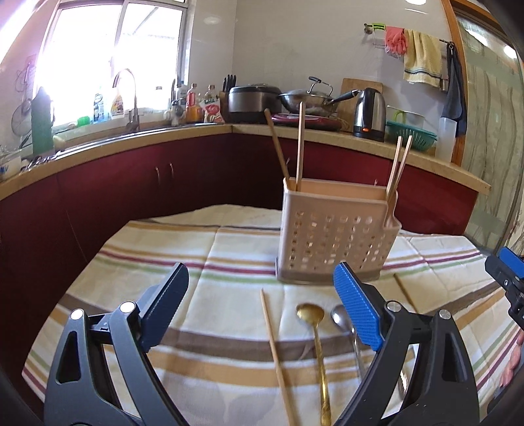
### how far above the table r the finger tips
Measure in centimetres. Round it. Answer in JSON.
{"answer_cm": 14}

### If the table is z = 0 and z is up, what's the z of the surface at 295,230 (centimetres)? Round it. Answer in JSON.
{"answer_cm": 9}

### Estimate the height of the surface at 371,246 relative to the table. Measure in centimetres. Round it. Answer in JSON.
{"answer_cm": 7}

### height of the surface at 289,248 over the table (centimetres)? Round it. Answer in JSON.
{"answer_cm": 6}

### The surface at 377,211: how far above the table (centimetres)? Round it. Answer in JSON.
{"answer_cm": 13}

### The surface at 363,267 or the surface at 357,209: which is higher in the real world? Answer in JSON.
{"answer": "surface at 357,209"}

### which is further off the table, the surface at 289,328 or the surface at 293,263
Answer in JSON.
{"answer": "surface at 293,263"}

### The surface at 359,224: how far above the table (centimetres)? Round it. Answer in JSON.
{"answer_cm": 11}

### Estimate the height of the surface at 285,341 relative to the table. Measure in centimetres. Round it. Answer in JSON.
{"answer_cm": 0}

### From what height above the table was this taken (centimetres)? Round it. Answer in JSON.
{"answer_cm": 23}

